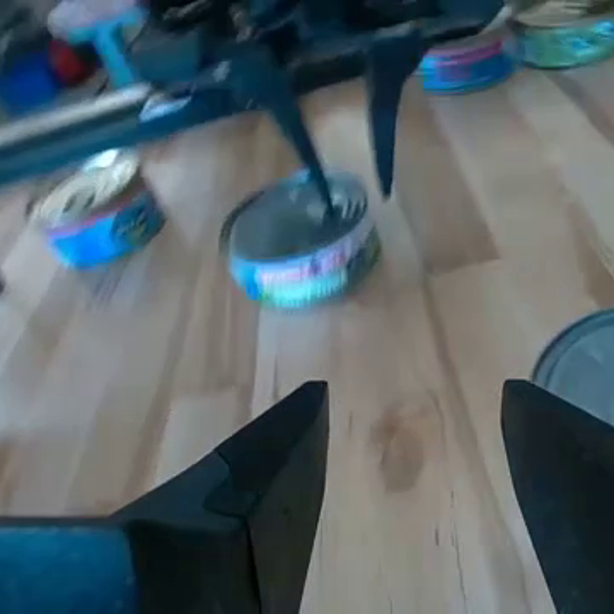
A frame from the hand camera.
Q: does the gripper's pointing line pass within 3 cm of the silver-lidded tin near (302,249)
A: no
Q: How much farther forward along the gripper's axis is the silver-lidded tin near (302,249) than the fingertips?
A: 18 cm
